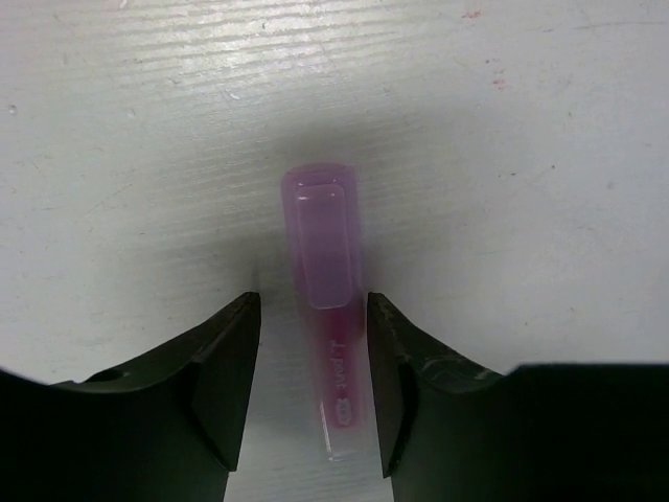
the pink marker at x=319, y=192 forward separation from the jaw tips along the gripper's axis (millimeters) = 13
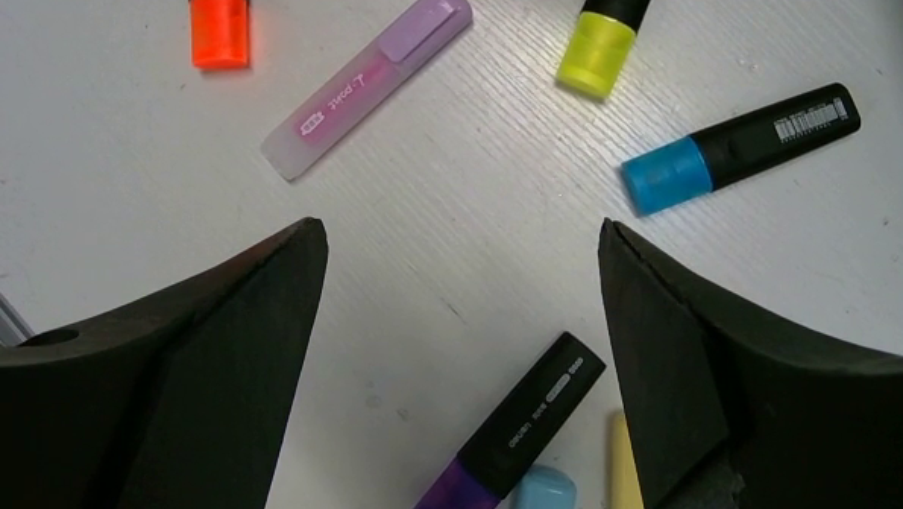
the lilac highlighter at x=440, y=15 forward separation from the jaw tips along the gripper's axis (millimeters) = 143
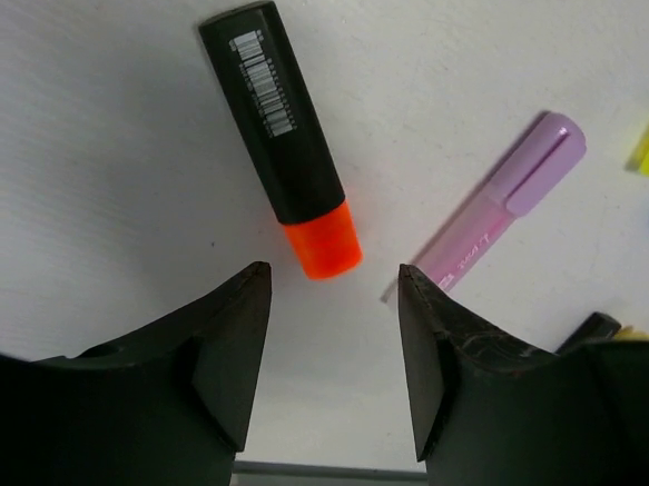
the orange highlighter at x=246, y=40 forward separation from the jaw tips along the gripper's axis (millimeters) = 39
